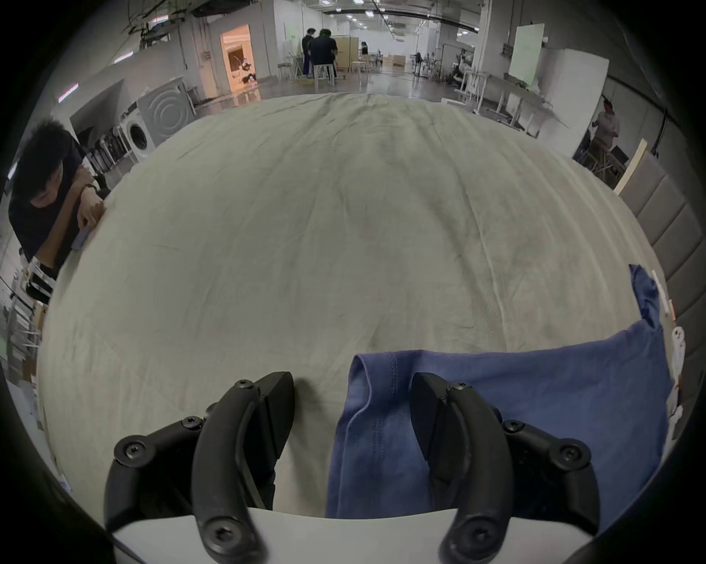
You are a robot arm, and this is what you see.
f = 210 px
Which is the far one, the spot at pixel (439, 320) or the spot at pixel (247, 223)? The spot at pixel (247, 223).
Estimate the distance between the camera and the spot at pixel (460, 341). Approximately 9.1 cm.
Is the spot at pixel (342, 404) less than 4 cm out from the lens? No.
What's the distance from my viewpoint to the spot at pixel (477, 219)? Approximately 12.8 cm.
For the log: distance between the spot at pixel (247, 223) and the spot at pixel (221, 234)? Approximately 2.2 cm.
